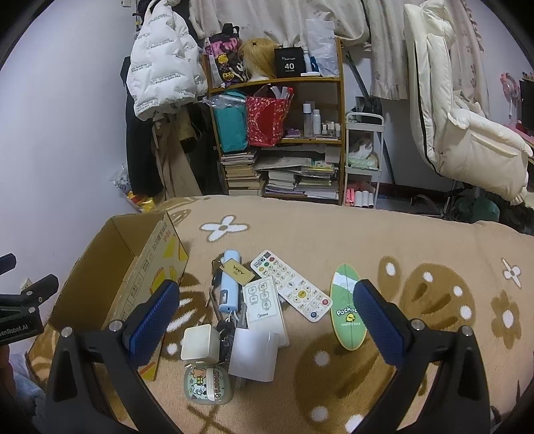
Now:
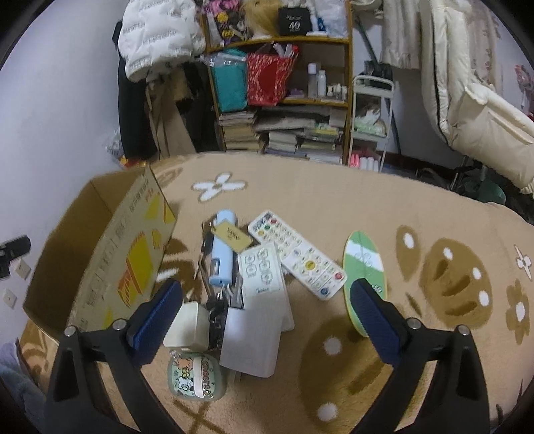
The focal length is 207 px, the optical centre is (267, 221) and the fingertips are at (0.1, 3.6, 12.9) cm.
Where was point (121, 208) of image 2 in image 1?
[146, 247]
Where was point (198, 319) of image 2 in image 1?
[211, 337]
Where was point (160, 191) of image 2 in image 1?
[175, 233]
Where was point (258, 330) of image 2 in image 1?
[259, 345]
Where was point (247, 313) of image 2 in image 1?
[250, 332]
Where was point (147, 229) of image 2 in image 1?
[166, 265]
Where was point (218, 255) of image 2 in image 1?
[226, 287]
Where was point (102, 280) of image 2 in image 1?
[132, 304]
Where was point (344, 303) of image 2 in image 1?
[331, 324]
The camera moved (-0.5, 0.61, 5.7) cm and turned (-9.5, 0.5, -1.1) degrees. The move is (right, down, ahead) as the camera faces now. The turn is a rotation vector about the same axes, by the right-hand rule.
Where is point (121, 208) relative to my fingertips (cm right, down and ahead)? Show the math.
Match in image 1: (146, 247)
Lens distortion: too large to triangulate
Depth by eye ≈ 18.6 cm
Right of the camera ≈ -16.1 cm
Down from the camera ≈ -1.5 cm
Offset = (right, down, depth) − fingertips = (-16.1, -1.5, 18.6) − (0.1, 3.6, 12.9) = (-16.2, -5.1, 5.7) cm
Between the fingers? no
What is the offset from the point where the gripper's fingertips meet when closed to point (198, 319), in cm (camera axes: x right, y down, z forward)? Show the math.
Match in image 1: (211, 337)
Lens distortion: too large to triangulate
Depth by eye ≈ 18.0 cm
Right of the camera ≈ -6.8 cm
Down from the camera ≈ 9.7 cm
Offset = (right, down, depth) − fingertips = (-6.8, 9.7, 18.0) − (0.1, 3.6, 12.9) = (-6.9, 6.1, 5.1) cm
Between the fingers? no
